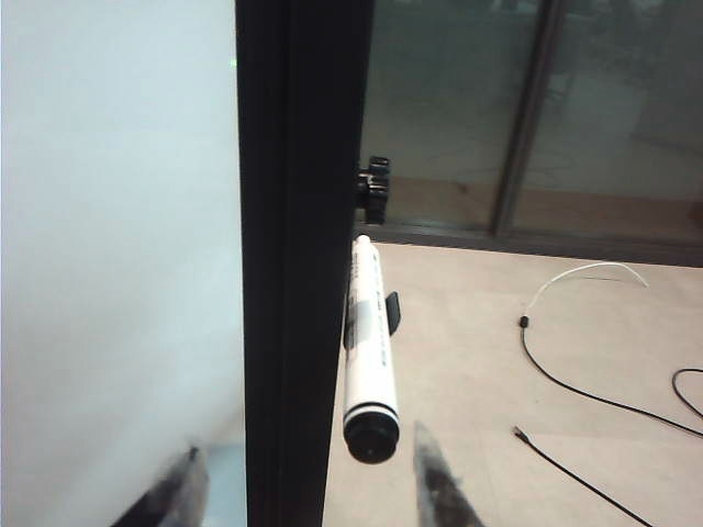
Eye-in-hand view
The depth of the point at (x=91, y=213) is 6.4 inches.
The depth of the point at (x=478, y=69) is 66.2 inches.
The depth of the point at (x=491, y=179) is 74.4 inches.
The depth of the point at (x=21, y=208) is 6.3 inches.
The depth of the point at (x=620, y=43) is 63.1 inches.
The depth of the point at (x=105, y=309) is 7.1 inches.
